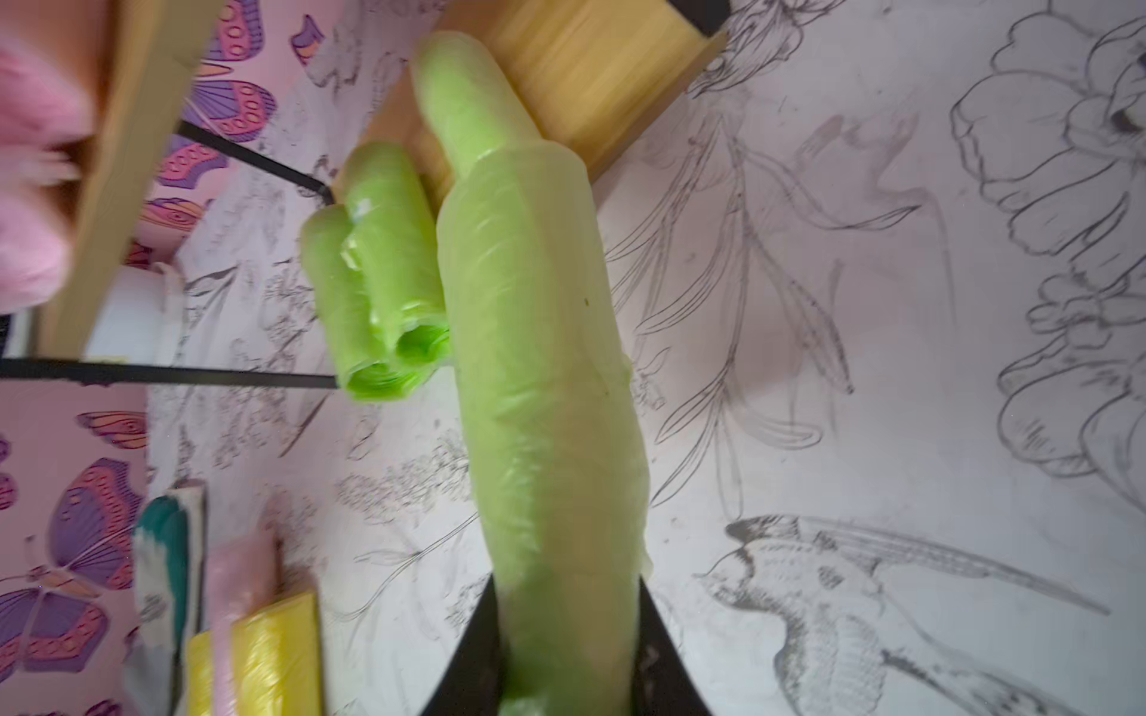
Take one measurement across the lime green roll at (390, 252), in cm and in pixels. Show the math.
Physical size ≈ 14.6 cm
Opposite edges: (375, 142), (406, 367)
Size in the image = √((406 − 375)² + (367 − 142)²) = 227 px
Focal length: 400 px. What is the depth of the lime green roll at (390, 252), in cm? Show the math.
Depth = focal length × physical size ÷ size in the image = 400 × 14.6 ÷ 227 = 25.7 cm
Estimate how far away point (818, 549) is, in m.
0.16
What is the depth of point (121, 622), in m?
0.58
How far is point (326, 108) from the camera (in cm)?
41.2
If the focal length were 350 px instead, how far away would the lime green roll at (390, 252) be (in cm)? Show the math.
Depth = focal length × physical size ÷ size in the image = 350 × 14.6 ÷ 227 = 22.5 cm
